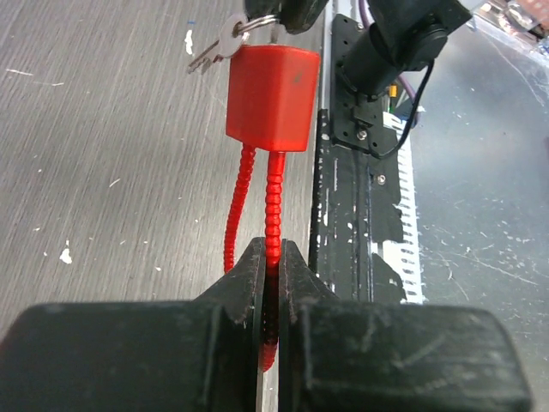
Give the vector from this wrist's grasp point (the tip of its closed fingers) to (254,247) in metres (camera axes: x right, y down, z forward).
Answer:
(-0.005, -0.002, -0.021)

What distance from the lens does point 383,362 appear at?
1.22 inches

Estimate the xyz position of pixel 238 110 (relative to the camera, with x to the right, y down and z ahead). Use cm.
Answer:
(-1.2, -3.2, 10.9)

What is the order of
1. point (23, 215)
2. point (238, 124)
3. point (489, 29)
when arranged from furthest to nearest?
1. point (489, 29)
2. point (23, 215)
3. point (238, 124)

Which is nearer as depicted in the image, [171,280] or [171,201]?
[171,280]

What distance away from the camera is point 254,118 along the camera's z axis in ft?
0.34

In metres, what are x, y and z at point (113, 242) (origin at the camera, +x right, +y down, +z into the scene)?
(-0.120, 0.026, 0.250)

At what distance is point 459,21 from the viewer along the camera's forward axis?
301mm

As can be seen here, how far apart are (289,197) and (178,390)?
0.30 metres

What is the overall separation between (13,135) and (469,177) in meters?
0.50

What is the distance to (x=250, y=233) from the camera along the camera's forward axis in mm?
297

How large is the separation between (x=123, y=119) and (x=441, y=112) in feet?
1.37

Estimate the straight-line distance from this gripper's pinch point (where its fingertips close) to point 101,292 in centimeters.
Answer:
15.4

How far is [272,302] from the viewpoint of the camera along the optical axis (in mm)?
110

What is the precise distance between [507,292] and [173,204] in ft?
1.32

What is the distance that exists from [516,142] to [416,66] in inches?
12.50

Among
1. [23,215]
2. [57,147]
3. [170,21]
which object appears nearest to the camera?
[23,215]

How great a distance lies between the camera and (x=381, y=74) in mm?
367

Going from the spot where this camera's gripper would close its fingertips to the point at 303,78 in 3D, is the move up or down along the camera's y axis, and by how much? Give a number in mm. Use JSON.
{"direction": "up", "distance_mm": 54}

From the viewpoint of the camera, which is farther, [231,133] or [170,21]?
[170,21]

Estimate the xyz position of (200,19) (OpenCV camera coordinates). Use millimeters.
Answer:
(-79, -200, 355)

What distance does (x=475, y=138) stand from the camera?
489mm

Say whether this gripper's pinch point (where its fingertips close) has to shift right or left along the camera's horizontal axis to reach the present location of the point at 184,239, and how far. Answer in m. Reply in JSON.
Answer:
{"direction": "left", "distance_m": 0.071}

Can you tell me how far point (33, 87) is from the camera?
0.26m

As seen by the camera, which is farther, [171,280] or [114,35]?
[114,35]

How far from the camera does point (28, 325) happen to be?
0.109 ft

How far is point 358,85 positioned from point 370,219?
157mm
